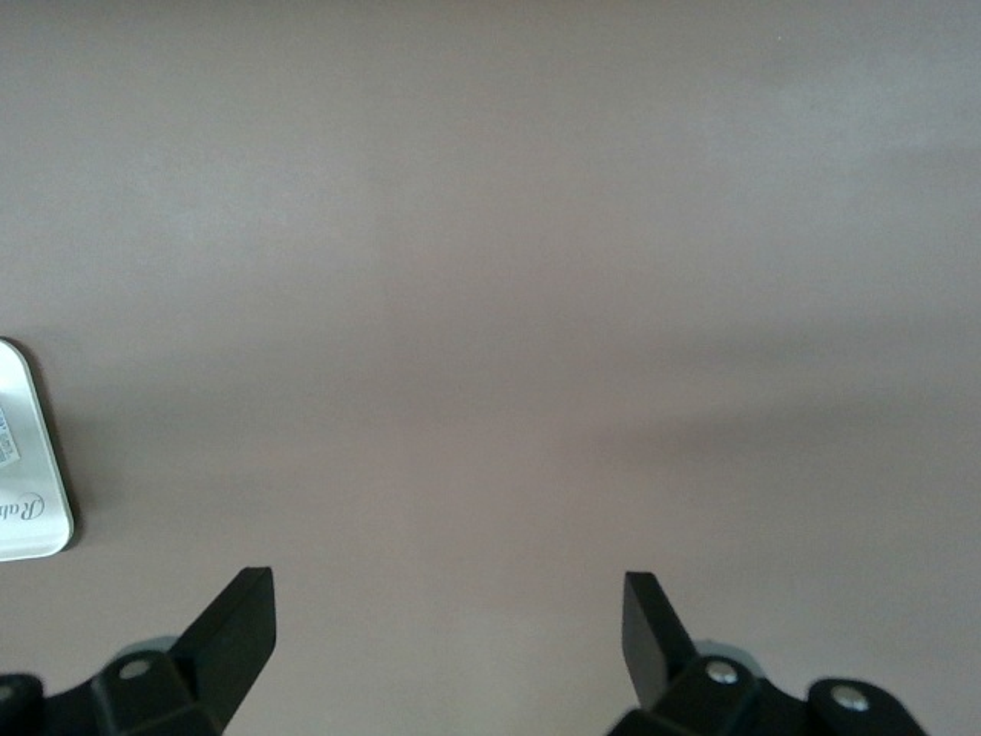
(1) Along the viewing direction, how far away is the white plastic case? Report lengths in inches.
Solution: 22.9
